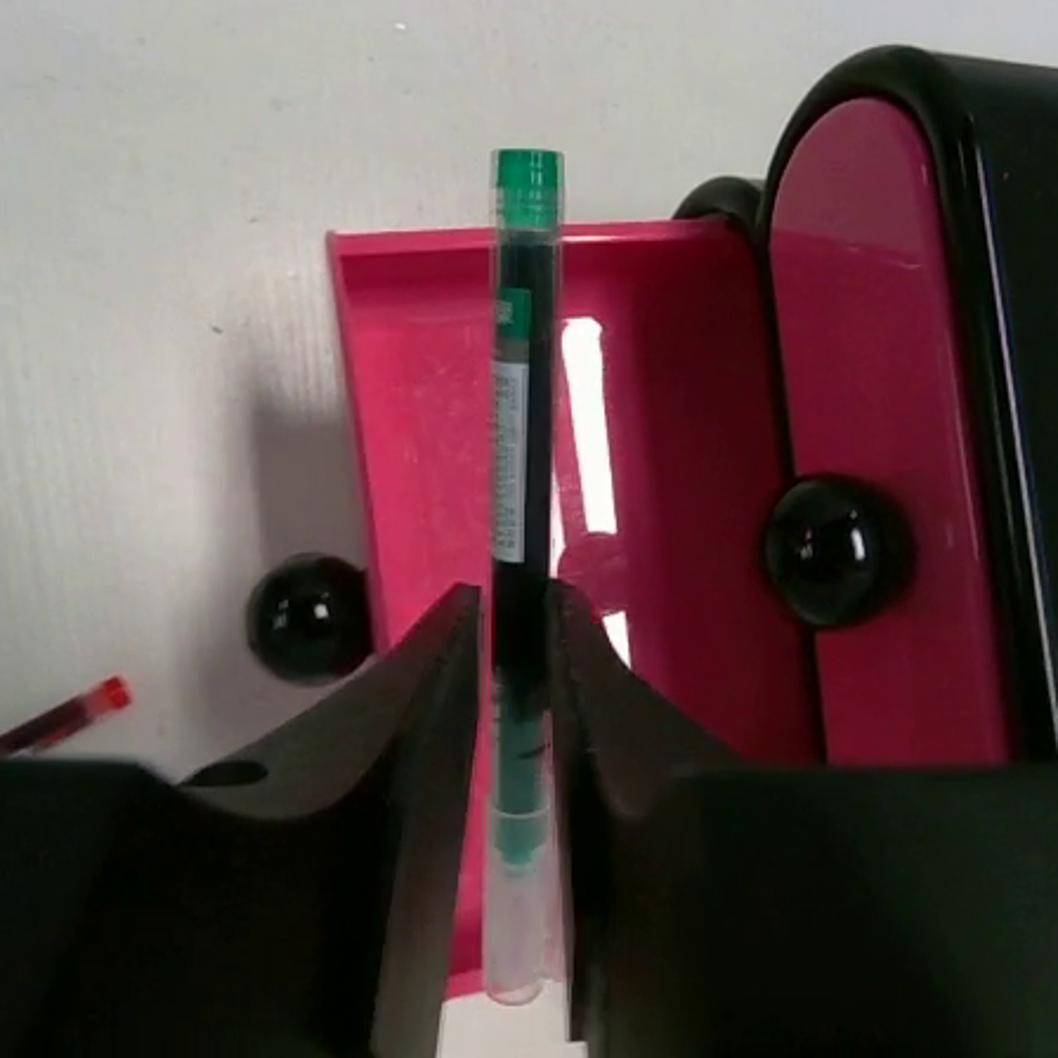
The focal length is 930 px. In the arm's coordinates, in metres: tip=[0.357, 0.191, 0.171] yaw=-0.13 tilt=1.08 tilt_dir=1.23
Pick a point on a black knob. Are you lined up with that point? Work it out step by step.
Black knob: pixel (308, 608)
Going straight down, the gripper lands at: (514, 608)
Offset right in the picture ~ -0.024 m
Offset up in the picture ~ 0.002 m
Picture right, in the arm's axes = (cos(yaw), sin(yaw)) = (cos(-0.13), sin(-0.13)) = (0.992, -0.130)
Picture up, in the arm's axes = (-sin(yaw), cos(yaw)) = (0.130, 0.992)
Move = offset right * picture right + offset up * picture up = -0.024 * (0.992, -0.130) + 0.002 * (0.130, 0.992) = (-0.024, 0.005) m
Goal = tip + move = (0.357, 0.191) + (-0.024, 0.005) = (0.333, 0.196) m
Length of the move = sqrt((-0.024)**2 + 0.005**2) = 0.025 m
Lined up (within 0.02 m)? 0.025 >= 0.02, so no
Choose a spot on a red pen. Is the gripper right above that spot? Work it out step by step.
Red pen: pixel (109, 697)
Going straight down, the gripper lands at: (514, 608)
Offset right in the picture ~ -0.070 m
Offset up in the picture ~ -0.021 m
Picture right, in the arm's axes = (cos(yaw), sin(yaw)) = (cos(-0.13), sin(-0.13)) = (0.992, -0.130)
Picture up, in the arm's axes = (-sin(yaw), cos(yaw)) = (0.130, 0.992)
Move = offset right * picture right + offset up * picture up = -0.070 * (0.992, -0.130) + (-0.021) * (0.130, 0.992) = (-0.072, -0.012) m
Goal = tip + move = (0.357, 0.191) + (-0.072, -0.012) = (0.285, 0.179) m
Length of the move = sqrt((-0.072)**2 + (-0.012)**2) = 0.073 m
Lined up (within 0.02 m)? 0.073 >= 0.02, so no
